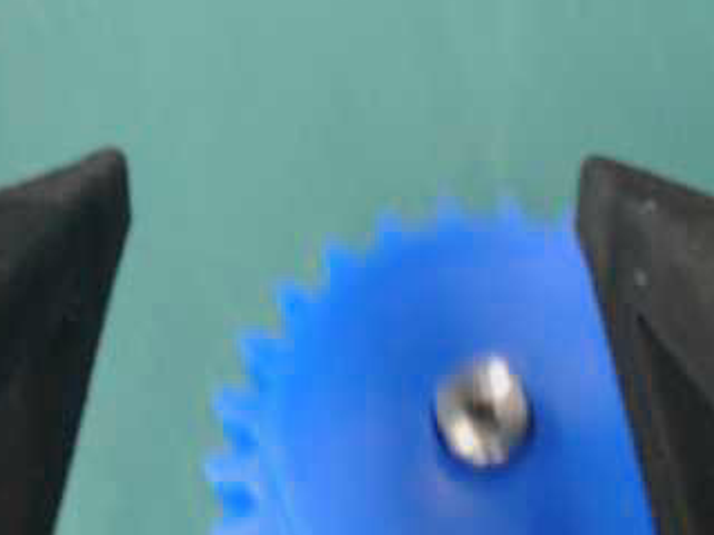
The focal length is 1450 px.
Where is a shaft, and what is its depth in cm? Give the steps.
Pixel: (485, 409)
Edges: (456, 373), (511, 460)
Size in the image = √((511 - 456)² + (460 - 373)²) = 103 px
Real size ≈ 1.3 cm
Distance = focal length × real size / size in the image = 1450 × 1.3 / 103 = 18.3 cm
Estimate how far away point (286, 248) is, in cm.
25.3
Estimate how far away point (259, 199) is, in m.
0.259
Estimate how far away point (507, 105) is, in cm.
26.4
